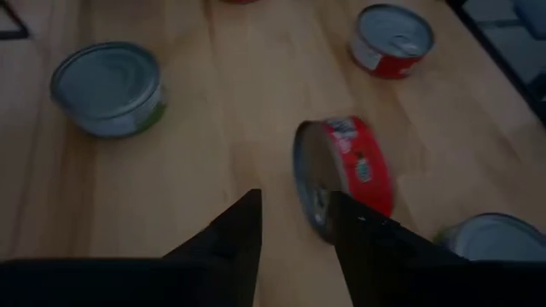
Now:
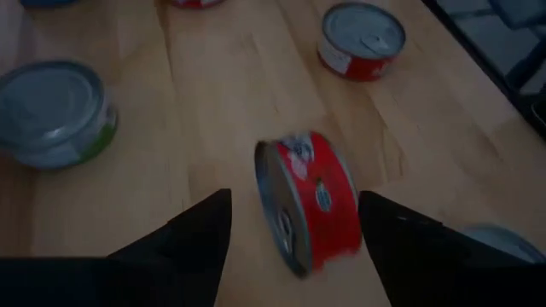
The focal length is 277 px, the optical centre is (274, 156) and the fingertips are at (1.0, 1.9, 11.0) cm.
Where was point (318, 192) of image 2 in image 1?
[360, 165]
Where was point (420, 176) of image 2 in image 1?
[440, 168]
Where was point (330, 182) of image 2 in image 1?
[369, 158]
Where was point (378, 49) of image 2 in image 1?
[407, 50]
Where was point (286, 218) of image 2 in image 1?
[321, 192]
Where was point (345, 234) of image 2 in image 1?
[379, 205]
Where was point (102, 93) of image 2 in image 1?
[159, 74]
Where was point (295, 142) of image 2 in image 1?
[339, 123]
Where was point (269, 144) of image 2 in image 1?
[313, 123]
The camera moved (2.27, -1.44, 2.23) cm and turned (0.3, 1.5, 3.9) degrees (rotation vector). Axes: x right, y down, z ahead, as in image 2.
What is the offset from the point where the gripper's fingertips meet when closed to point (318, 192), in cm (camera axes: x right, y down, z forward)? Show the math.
Match in image 1: (360, 165)
Lens distortion: small
Without the rotation = (360, 165) rotated by (-0.3, -1.5, -3.9) degrees = (353, 161)
Shift in x = 353 - 318 = 35 px
Pixels from centre = 353 - 274 = 79 px
Depth = (focal length * move right - pixels from centre * move ahead) / shift = (277 * 2.27 - 79 * 2.23) / 35 = (628.79 - 176.17) / 35 = 452.62 / 35 = 12.9 cm
Right of the camera = (x - centre x) * depth / focal length = (318 - 274) * 12.9 / 277 = 2.0 cm
Down from the camera = (y - centre y) * depth / focal length = (192 - 156) * 12.9 / 277 = 1.7 cm
Offset = (right, down, depth) - fingertips = (2.0, 1.7, 12.9) - (1.0, 1.9, 11.0) = (1.0, -0.2, 1.9) cm
Between the fingers? no
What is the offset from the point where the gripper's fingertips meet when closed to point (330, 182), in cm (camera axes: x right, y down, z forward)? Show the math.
Match in image 1: (369, 158)
Lens distortion: small
Without the rotation = (369, 158) rotated by (-0.3, -1.5, -3.9) degrees = (361, 153)
Shift in x = 361 - 330 = 31 px
Pixels from centre = 361 - 274 = 87 px
Depth = (focal length * move right - pixels from centre * move ahead) / shift = (277 * 2.27 - 87 * 2.23) / 31 = (628.79 - 194.01) / 31 = 434.78 / 31 = 14.0 cm
Right of the camera = (x - centre x) * depth / focal length = (330 - 274) * 14.0 / 277 = 2.8 cm
Down from the camera = (y - centre y) * depth / focal length = (182 - 156) * 14.0 / 277 = 1.3 cm
Offset = (right, down, depth) - fingertips = (2.8, 1.3, 14.0) - (1.0, 1.9, 11.0) = (1.8, -0.6, 3.0) cm
Between the fingers? no
